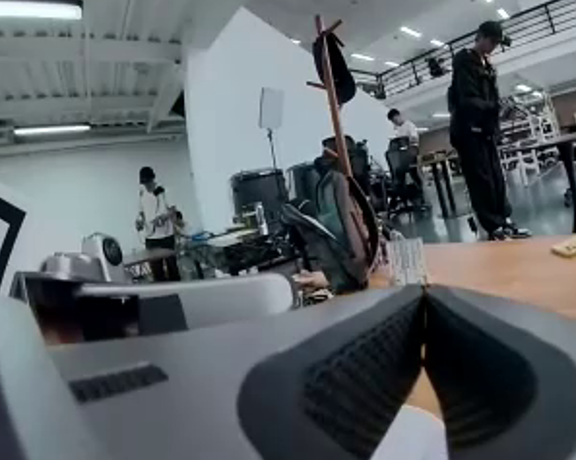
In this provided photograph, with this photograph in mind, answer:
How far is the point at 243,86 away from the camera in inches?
134.84

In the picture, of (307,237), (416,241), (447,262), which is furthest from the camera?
(307,237)

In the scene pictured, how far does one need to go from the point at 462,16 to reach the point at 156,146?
6.52 metres

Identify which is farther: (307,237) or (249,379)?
(307,237)

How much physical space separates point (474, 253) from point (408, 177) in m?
3.02

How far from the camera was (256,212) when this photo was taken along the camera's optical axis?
2.28 metres

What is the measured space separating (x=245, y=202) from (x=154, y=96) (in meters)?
2.64

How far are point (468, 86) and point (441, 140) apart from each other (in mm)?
4637

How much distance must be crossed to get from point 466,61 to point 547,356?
207.4 centimetres

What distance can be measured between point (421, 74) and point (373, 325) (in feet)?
23.51

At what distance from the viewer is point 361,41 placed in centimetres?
583.3

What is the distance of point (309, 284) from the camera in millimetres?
1327

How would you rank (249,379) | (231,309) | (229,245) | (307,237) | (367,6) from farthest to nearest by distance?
(367,6), (229,245), (307,237), (231,309), (249,379)

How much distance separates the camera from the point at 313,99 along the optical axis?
413.8 centimetres

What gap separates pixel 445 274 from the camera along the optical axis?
0.71 metres

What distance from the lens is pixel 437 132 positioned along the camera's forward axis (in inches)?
219.39

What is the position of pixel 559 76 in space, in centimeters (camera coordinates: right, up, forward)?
(498.6, 276.6, 337.0)

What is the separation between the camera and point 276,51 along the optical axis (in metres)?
3.76

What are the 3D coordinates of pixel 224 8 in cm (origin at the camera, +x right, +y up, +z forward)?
(-70.6, 177.2, 220.2)

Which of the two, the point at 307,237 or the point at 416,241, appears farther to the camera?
the point at 307,237

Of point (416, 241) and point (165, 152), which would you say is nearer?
point (416, 241)

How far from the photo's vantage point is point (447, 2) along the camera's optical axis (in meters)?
4.24

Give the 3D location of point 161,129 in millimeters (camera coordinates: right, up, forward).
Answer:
(-2247, 1575, 5169)
